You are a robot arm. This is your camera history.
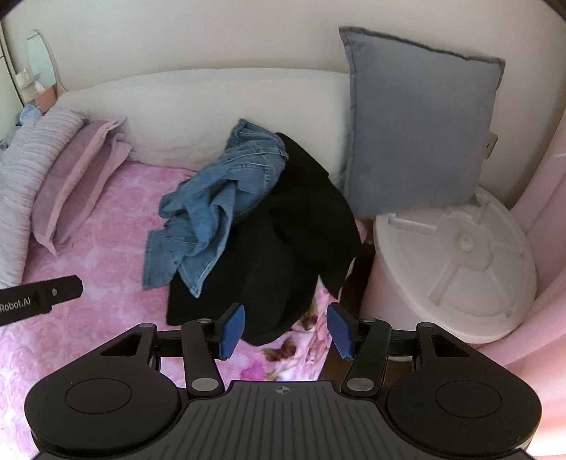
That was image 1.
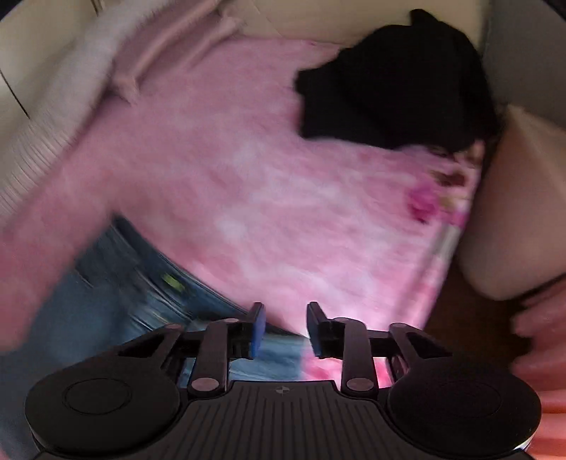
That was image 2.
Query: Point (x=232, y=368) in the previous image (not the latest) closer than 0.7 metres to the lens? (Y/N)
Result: Y
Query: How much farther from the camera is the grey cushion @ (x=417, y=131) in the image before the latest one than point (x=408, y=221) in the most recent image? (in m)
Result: 0.162 metres
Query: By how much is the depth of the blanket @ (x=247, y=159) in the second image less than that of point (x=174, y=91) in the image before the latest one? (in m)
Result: 0.226 metres
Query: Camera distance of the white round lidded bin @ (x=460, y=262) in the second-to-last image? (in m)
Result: 0.517 metres
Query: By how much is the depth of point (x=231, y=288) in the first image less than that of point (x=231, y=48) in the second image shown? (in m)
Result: 0.177 metres
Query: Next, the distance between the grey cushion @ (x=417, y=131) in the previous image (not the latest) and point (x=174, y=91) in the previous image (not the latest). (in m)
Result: 0.637 metres
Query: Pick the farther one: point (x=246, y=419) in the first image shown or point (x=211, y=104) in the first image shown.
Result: Point (x=211, y=104) in the first image shown
